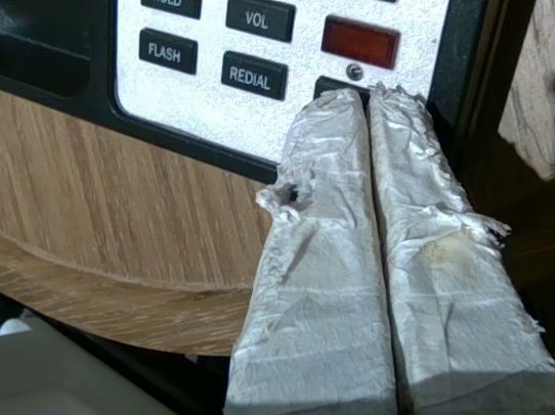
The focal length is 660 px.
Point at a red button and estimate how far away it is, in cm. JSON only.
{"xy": [360, 42], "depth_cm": 12.9}
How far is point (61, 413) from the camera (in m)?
0.32
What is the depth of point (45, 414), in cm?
31.8
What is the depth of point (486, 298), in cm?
8.2
